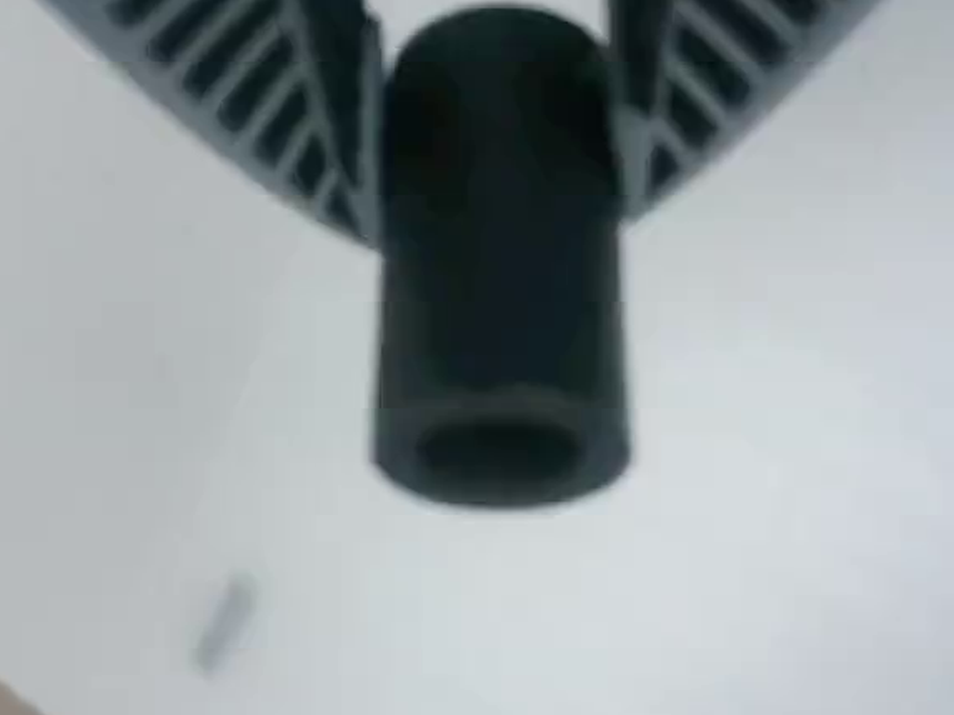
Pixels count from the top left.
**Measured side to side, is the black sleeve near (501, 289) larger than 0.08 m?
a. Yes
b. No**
b. No

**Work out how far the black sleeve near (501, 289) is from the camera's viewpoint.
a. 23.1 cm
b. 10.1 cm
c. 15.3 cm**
b. 10.1 cm

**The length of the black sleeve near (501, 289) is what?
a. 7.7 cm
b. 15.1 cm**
a. 7.7 cm

